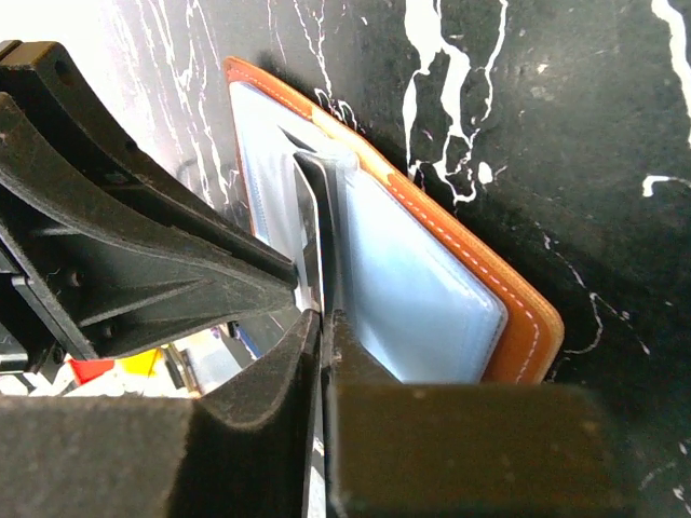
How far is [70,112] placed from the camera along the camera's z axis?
0.150m

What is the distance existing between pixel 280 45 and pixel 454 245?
96 mm

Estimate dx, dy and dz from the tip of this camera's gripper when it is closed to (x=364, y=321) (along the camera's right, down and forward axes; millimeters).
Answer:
(14, 2, 13)

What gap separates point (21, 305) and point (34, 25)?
521mm

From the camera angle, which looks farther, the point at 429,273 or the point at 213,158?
the point at 213,158

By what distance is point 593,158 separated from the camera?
0.271ft

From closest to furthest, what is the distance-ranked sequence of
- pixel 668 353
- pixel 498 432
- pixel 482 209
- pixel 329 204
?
1. pixel 498 432
2. pixel 668 353
3. pixel 482 209
4. pixel 329 204

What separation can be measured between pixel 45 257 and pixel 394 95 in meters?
0.118

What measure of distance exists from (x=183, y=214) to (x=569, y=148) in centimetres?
13.5

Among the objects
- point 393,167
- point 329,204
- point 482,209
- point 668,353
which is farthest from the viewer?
point 329,204

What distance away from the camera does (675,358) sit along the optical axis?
8.3cm

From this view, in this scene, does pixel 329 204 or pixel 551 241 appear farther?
pixel 329 204

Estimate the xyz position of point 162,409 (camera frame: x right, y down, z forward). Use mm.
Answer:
(-15, 12, 38)

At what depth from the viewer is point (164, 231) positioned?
160 millimetres

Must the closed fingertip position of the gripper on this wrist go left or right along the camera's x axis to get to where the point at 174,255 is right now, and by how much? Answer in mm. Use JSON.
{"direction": "left", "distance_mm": 50}

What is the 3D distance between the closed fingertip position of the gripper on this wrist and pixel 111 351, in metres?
0.090

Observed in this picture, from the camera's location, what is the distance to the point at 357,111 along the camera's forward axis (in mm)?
136

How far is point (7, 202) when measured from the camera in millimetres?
131

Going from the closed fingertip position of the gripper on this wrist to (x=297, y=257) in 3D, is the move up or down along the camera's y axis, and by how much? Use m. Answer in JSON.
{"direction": "up", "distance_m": 0.020}

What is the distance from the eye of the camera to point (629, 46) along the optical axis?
7.1 cm

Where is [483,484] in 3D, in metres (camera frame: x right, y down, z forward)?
(0.009, 0.014, 0.030)

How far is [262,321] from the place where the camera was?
1.069ft

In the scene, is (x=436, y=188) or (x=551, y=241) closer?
(x=551, y=241)

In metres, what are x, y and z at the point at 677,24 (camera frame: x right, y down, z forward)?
(0.047, -0.033, 0.065)

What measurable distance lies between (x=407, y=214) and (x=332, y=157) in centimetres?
3.3

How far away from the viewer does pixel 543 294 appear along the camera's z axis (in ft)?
0.338
